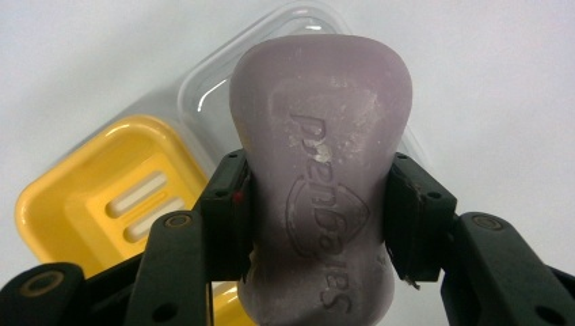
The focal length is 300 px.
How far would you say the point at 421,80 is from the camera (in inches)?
6.28

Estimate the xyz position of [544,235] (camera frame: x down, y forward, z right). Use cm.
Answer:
(4.2, 16.9, 14.8)

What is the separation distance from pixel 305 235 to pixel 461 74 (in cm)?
14.0

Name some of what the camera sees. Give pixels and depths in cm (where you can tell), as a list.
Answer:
- clear lid (224, 82)
- yellow dish (102, 204): 16.7 cm
- purple soap bar (319, 177): 7.0 cm

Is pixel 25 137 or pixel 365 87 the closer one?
pixel 365 87

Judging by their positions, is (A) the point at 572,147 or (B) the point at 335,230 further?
(A) the point at 572,147

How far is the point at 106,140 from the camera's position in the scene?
0.14m

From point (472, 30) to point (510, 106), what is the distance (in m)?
0.05

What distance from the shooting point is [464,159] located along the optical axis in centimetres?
16.4

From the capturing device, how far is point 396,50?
158mm

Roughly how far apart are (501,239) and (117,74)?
0.19 m

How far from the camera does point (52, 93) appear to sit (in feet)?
0.55

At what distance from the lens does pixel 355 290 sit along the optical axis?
7.4 cm

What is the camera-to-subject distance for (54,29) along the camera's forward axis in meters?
0.16

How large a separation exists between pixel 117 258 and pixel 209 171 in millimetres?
75

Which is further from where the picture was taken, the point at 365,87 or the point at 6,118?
the point at 6,118

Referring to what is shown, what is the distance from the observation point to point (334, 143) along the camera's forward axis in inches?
2.70

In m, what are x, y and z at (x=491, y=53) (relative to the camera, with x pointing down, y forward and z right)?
(-0.059, 0.156, 0.109)
